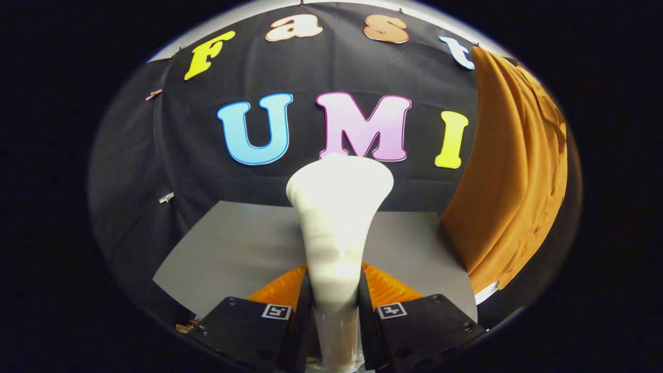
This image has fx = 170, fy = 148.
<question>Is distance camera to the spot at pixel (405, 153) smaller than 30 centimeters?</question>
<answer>No.</answer>
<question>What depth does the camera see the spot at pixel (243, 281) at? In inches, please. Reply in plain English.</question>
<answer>The distance from the camera to the spot at pixel (243, 281) is 7.7 inches.</answer>
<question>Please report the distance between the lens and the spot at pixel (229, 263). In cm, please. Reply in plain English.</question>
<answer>Along the camera's viewing axis, the spot at pixel (229, 263) is 22.1 centimeters out.</answer>
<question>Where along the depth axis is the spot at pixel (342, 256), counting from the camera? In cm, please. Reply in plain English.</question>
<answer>The range from the camera to the spot at pixel (342, 256) is 11.1 centimeters.</answer>
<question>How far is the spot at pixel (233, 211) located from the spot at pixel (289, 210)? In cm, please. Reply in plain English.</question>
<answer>The estimated distance from the spot at pixel (289, 210) to the spot at pixel (233, 211) is 13.8 centimeters.</answer>
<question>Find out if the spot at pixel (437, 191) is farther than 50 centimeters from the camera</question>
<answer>Yes.</answer>
